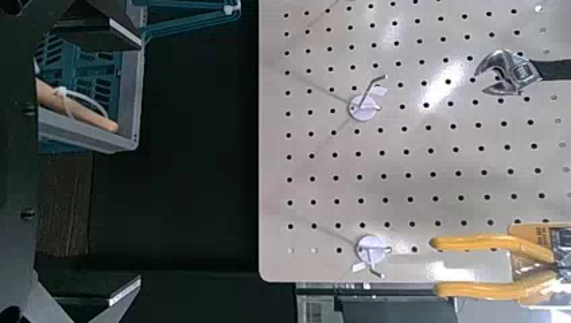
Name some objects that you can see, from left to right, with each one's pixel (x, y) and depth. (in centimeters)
1. teal plastic crate: [61, 62]; 32.4 cm
2. white pegboard hook: [362, 108]; 36.6 cm
3. white pegboard hook: [371, 250]; 34.0 cm
4. beige pegboard: [375, 116]; 36.6 cm
5. silver adjustable wrench: [516, 73]; 26.7 cm
6. yellow-handled pliers: [528, 287]; 24.1 cm

